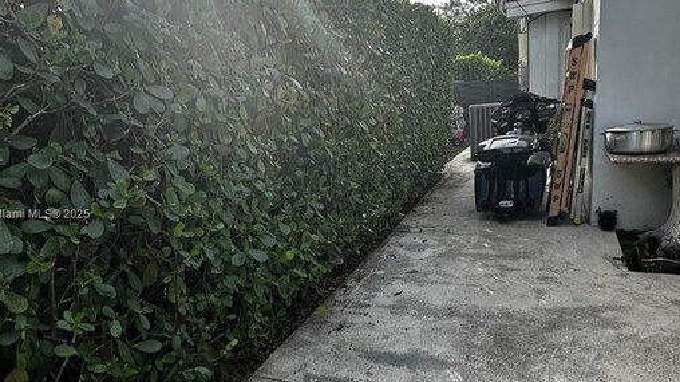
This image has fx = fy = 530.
* **the stainless steel pot at 639,138 longest visible dimension (meters):** 0.45
